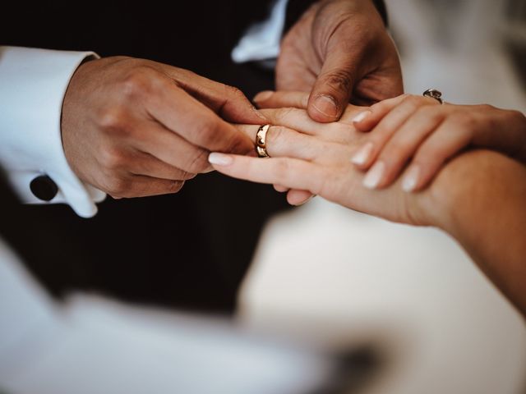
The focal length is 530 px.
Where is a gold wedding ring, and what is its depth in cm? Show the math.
Position in the image: (261, 141)
Opposite edges: (260, 157), (263, 125)
Size in the image = sqrt((263 - 260)^2 + (157 - 125)^2) = 32 px
Real size: about 1.9 cm
Depth = focal length * real size / size in the image = 530 * 1.9 / 32 = 31.5 cm
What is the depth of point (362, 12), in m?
0.342
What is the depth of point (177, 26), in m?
0.356
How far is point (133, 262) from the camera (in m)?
0.408
